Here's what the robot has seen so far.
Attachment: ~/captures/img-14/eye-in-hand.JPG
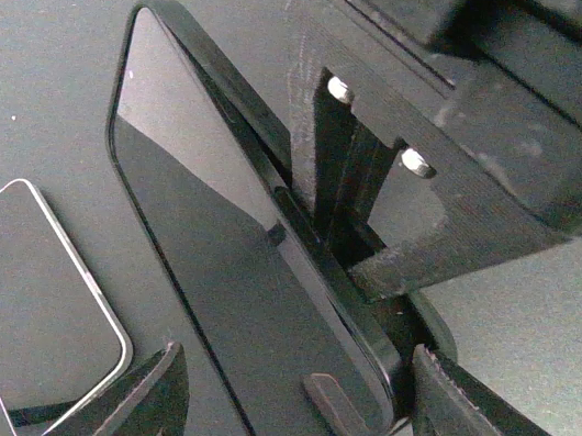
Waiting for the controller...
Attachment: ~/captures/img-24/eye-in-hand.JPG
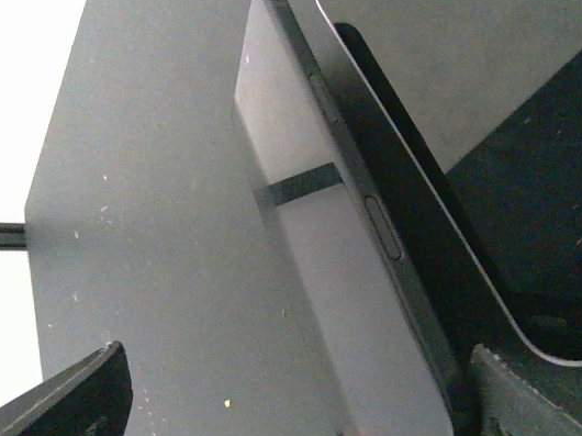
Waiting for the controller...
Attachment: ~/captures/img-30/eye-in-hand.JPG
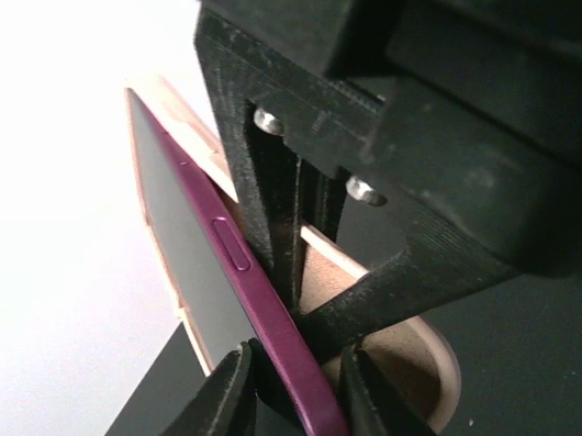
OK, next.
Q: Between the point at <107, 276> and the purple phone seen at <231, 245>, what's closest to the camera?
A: purple phone seen at <231, 245>
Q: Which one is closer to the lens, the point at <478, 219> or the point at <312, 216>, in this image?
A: point at <478, 219>
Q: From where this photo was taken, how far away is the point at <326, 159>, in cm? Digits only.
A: 6.6
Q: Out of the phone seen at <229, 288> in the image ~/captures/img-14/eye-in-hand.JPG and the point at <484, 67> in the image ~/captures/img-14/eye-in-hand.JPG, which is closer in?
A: point at <484, 67> in the image ~/captures/img-14/eye-in-hand.JPG
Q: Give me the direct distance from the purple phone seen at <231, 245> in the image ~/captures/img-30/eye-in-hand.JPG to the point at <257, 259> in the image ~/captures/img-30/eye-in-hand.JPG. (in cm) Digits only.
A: 0.8
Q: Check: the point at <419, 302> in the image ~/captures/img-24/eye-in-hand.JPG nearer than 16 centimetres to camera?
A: yes
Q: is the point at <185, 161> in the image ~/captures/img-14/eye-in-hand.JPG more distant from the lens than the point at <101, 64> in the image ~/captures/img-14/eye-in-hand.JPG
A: no
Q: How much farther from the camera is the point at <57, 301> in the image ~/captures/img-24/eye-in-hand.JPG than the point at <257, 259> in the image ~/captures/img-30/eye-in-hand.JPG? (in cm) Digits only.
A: 33.1
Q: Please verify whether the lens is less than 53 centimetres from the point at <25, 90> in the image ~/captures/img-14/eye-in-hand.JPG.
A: yes
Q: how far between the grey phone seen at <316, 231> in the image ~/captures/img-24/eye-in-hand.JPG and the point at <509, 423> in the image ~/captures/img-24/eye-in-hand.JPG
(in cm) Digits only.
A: 7.0
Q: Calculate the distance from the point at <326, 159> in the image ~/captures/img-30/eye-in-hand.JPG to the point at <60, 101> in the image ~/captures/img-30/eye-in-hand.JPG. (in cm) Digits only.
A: 56.6
